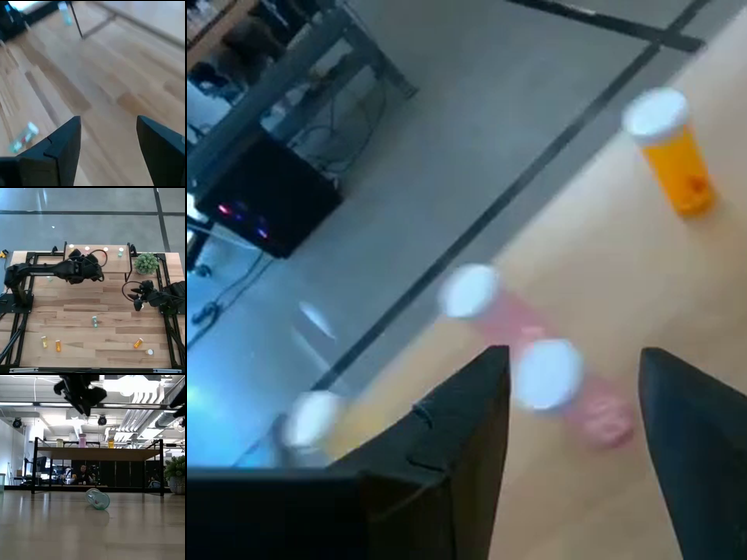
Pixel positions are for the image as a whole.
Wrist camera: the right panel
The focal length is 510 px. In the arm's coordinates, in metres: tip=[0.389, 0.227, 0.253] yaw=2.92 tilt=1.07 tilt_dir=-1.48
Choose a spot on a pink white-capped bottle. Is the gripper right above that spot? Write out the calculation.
Pink white-capped bottle: pixel (572, 394)
Where the gripper would land: (711, 489)
Offset right in the picture ≈ -0.027 m
Offset up in the picture ≈ 0.022 m
Picture right, in the arm's axes = (cos(yaw), sin(yaw)) = (cos(2.92), sin(2.92)) = (-0.976, 0.220)
Picture up, in the arm's axes = (-sin(yaw), cos(yaw)) = (-0.220, -0.976)
Move = offset right · picture right + offset up · picture up = -0.027 · (-0.976, 0.220) + 0.022 · (-0.220, -0.976) = (0.022, -0.027) m
Goal = tip + move = (0.389, 0.227) + (0.022, -0.027) = (0.411, 0.200) m
Distance to move = √(0.022² + (-0.027)²) = 0.035 m
Lined up (within 0.02 m)? 0.035 ≥ 0.02, so no
